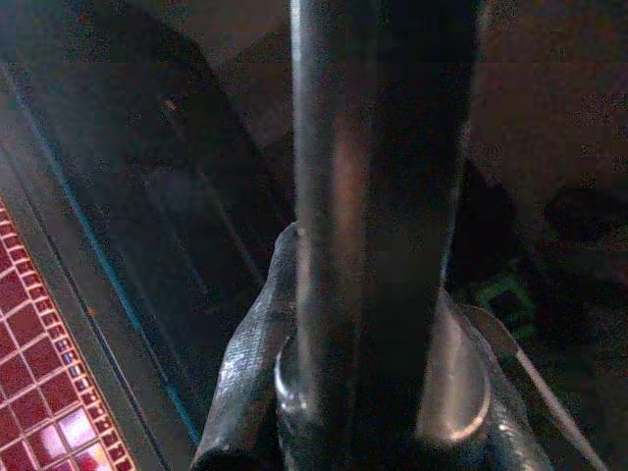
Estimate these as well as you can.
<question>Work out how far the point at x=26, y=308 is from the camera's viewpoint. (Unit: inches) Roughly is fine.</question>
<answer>21 inches.</answer>
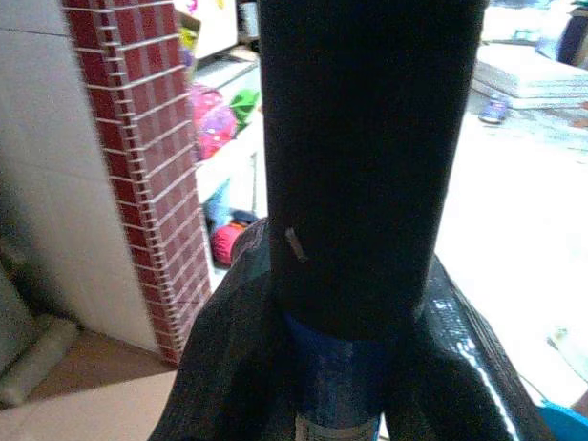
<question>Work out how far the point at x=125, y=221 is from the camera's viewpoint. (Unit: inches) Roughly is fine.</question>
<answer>28 inches.</answer>
